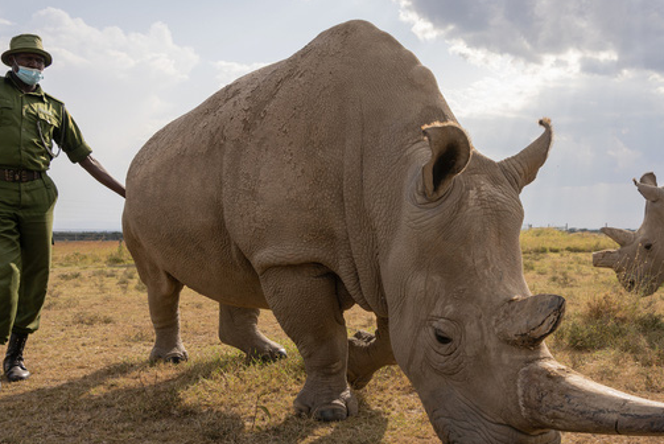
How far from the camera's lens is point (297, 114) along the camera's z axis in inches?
139

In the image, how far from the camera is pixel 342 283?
3.53 meters

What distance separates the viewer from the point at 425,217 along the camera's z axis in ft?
8.73

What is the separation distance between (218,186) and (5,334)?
2.16m

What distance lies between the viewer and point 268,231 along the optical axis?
343cm

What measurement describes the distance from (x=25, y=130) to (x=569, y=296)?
823 centimetres

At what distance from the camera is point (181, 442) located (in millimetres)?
3242

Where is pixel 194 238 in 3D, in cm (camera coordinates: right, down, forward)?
(-97, 12, 410)

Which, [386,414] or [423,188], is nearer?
[423,188]

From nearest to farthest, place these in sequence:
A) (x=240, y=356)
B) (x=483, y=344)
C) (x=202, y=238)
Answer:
(x=483, y=344) < (x=202, y=238) < (x=240, y=356)

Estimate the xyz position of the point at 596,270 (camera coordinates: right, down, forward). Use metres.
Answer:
(7.35, 1.34, 15.22)

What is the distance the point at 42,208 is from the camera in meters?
4.78

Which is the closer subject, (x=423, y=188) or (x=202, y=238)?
(x=423, y=188)

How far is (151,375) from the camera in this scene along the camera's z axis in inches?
191

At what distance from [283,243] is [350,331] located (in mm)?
3591

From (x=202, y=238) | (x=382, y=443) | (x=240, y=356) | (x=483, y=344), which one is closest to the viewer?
(x=483, y=344)

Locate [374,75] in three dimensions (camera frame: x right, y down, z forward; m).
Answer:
(0.26, -0.89, 3.49)

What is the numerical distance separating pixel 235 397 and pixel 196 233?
1203 mm

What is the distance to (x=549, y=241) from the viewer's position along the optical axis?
91.7ft

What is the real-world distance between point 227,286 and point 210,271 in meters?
0.16

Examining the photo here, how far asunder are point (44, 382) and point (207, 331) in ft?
8.81

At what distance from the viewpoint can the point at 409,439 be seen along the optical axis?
10.4 ft

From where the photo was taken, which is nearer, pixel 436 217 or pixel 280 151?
pixel 436 217
